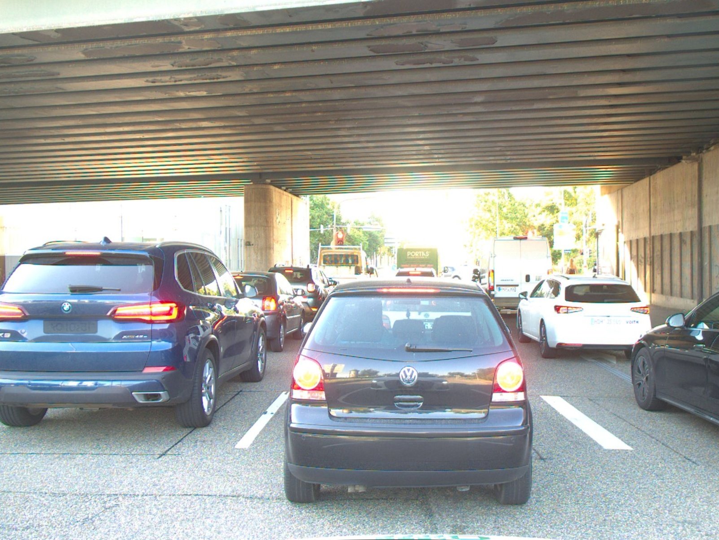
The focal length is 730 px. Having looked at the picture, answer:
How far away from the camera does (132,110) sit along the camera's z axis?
17.1m

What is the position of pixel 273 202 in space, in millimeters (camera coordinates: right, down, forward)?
(-3614, -2720, 30951)

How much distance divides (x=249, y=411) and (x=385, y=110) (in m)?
10.9

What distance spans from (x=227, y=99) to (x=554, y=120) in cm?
828

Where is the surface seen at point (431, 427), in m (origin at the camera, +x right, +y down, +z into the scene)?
(0.42, 0.87, 4.21)

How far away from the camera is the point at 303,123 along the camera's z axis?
62.4 ft

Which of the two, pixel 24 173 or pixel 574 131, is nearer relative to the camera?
pixel 574 131

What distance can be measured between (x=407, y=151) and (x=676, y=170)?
8.90 meters

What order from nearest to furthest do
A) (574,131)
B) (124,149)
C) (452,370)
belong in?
(452,370) → (574,131) → (124,149)

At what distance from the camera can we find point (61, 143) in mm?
21760

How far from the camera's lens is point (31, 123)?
18630mm

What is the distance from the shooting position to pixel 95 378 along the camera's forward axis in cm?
625

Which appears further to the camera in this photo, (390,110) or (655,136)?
(655,136)

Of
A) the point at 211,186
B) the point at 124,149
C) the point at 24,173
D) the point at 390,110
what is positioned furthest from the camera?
the point at 211,186

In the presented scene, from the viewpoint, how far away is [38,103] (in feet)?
53.2

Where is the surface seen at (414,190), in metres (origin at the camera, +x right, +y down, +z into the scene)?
(2.76, -3.81, 36.38)

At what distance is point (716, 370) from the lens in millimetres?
6435

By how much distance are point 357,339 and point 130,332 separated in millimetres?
2733

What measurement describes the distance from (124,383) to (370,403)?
274 cm

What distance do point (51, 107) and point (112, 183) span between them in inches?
643

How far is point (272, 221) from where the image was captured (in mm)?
30731

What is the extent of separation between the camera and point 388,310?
4476mm

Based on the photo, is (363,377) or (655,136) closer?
(363,377)
